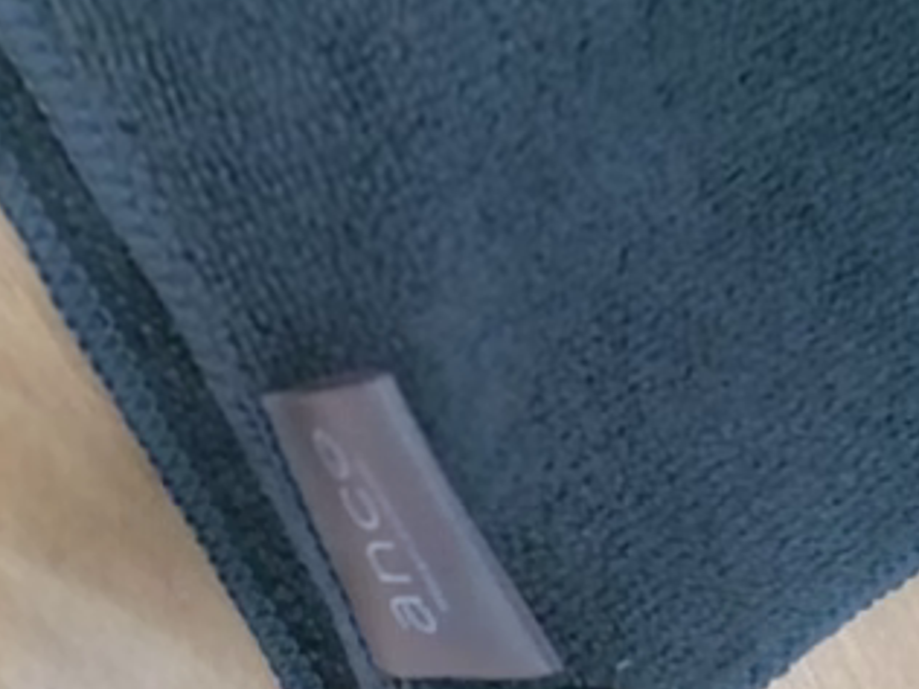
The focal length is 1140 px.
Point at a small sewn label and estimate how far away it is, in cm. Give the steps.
Position in the image: (408, 530)
Endpoints: (306, 388), (477, 678)
Apparent span = √((477 − 306)² + (678 − 388)²) = 337 px
Real span ≈ 4.1 cm
Depth = focal length × real span / apparent span = 1140 × 4.1 / 337 = 13.9 cm
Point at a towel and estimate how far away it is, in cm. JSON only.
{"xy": [728, 111], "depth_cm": 13.2}
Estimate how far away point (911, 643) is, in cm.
16.4
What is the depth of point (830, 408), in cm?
14.3
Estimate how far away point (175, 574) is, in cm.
13.5
